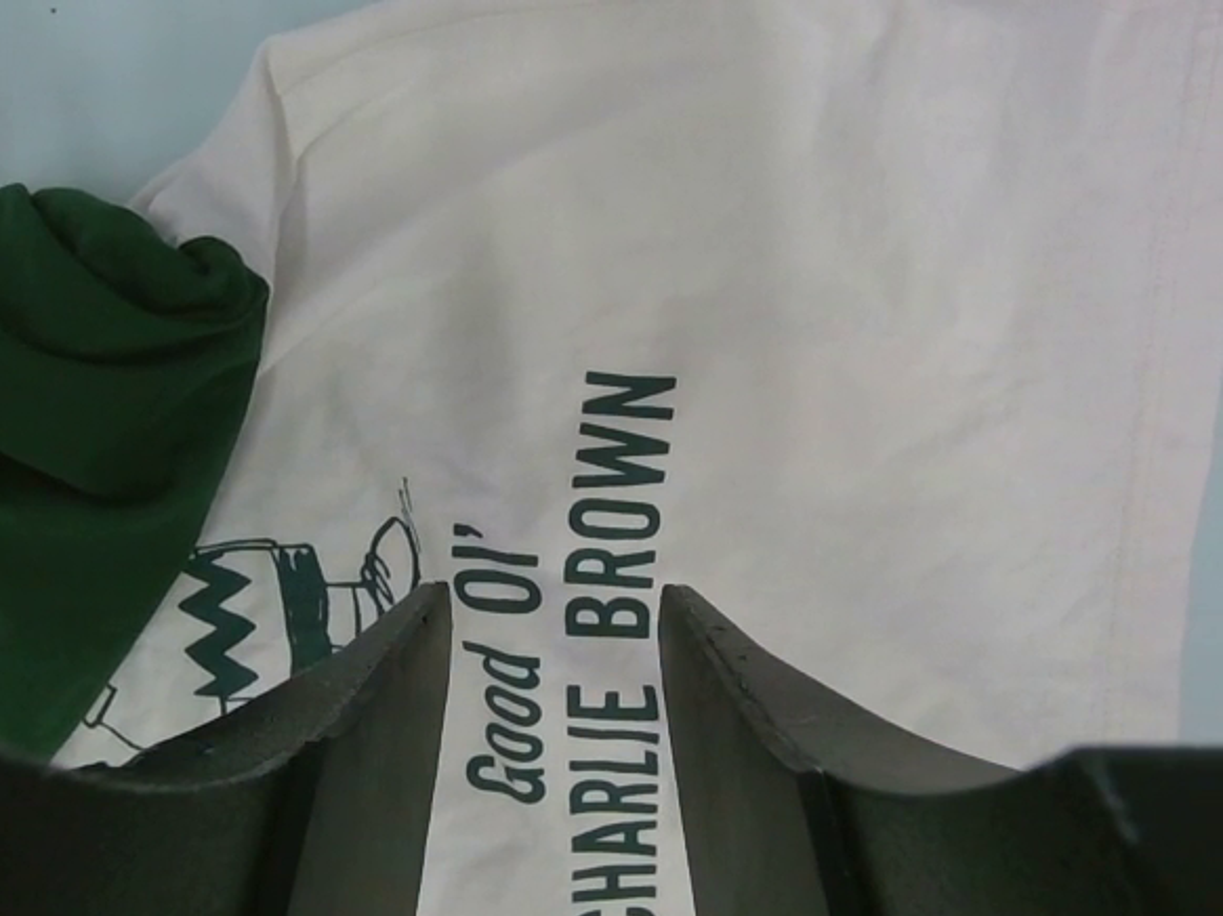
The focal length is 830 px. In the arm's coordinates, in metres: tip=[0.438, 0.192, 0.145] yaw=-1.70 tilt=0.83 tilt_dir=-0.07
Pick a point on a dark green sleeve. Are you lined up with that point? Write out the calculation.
Dark green sleeve: pixel (68, 358)
Where the gripper would land, going straight down: (578, 543)
Offset right in the image ~ -0.125 m
Offset up in the image ~ 0.051 m
Image right, in the arm's axes = (cos(yaw), sin(yaw)) = (cos(-1.70), sin(-1.70)) = (-0.129, -0.992)
Image up, in the arm's axes = (-sin(yaw), cos(yaw)) = (0.992, -0.129)
Move = offset right * image right + offset up * image up = -0.125 * (-0.129, -0.992) + 0.051 * (0.992, -0.129) = (0.067, 0.117) m
New position = tip + move = (0.438, 0.192) + (0.067, 0.117) = (0.505, 0.309) m
Length of the move = sqrt(0.067**2 + 0.117**2) = 0.135 m
Lined up (within 0.02 m)? 0.135 >= 0.02, so no
